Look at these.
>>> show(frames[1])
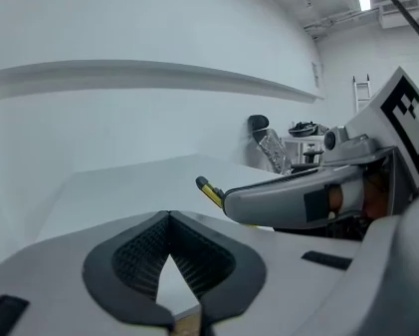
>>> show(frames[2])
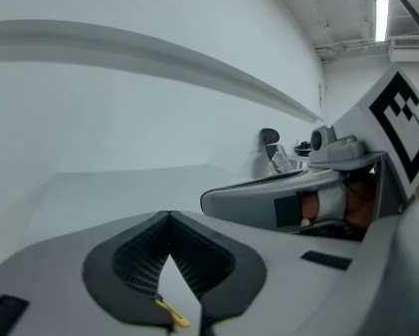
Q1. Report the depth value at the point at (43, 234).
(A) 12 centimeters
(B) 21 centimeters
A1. B

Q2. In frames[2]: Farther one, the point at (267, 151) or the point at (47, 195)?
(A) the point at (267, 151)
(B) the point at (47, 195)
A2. A

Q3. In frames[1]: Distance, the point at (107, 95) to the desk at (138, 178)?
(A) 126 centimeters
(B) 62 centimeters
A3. B

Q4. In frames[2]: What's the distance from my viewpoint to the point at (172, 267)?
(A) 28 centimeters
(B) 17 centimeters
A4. A

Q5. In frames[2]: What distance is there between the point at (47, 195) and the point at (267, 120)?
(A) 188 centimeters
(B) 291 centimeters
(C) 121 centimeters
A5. A

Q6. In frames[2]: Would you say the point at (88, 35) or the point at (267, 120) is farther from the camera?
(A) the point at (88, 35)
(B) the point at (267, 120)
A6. B

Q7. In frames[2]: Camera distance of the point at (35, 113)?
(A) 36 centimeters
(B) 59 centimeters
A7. A

